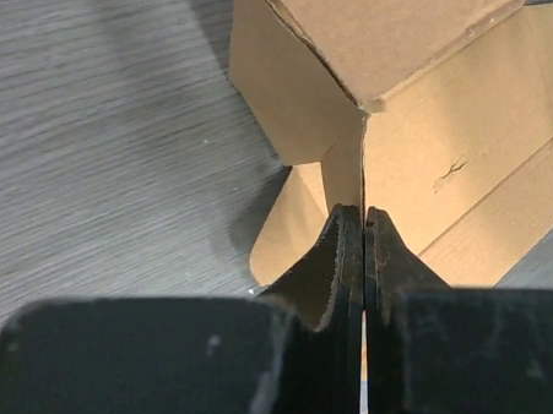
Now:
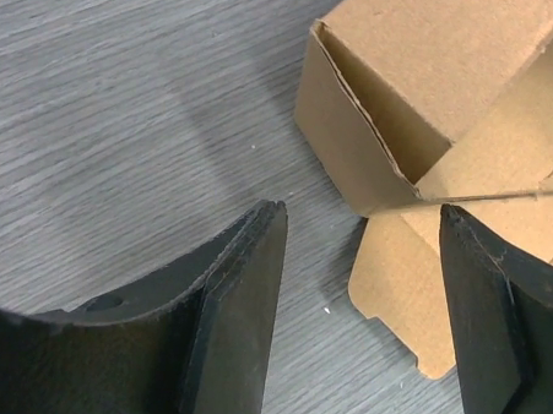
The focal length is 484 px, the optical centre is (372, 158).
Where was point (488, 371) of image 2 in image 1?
on the gripper
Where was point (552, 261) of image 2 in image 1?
[424, 250]
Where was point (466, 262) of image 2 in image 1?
on the gripper
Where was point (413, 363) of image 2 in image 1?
hidden
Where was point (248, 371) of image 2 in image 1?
on the gripper
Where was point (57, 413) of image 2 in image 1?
on the gripper
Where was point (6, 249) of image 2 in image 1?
out of view
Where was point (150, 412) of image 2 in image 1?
on the gripper
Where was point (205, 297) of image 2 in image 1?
on the gripper
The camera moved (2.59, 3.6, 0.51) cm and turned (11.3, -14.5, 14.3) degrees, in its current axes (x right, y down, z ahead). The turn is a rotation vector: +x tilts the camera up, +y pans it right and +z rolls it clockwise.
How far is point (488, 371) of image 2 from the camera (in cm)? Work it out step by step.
In image 1: it moves with the camera, so can't triangulate
Estimated depth ≈ 9.4 cm
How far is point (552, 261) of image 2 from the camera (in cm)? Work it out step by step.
In image 1: (424, 250)
Lens distortion: small
Without the rotation = (424, 250) rotated by (-11.3, 14.5, -14.3) degrees = (598, 329)
Parallax in y = 329 − 261 = 68 px
Pixels from centre = 329 − 158 = 171 px
Depth = (focal length × move down − pixels from centre × move ahead) / parallax = (484 × 3.6 − 171 × 0.51) / 68 = (1742.4 − 87.21) / 68 = 1655.19 / 68 = 24.3 cm
